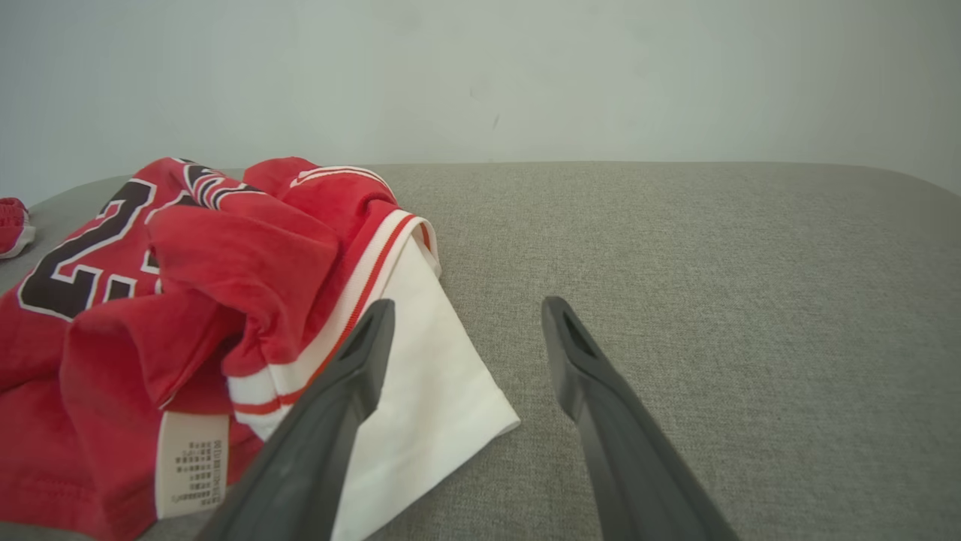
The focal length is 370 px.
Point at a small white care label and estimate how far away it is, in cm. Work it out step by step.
Location: (191, 442)
Endpoints: (188, 513), (195, 415)
Size in pixels = sqrt((195 - 188)**2 + (513 - 415)**2) = 98 px
Real size ~ 3.3 cm
Depth = focal length * real size / size in pixels = 370 * 3.3 / 98 = 12.5 cm
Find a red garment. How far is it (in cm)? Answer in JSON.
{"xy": [228, 261], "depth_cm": 12.1}
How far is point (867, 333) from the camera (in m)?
0.173
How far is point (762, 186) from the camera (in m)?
0.301
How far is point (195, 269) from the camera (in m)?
0.117
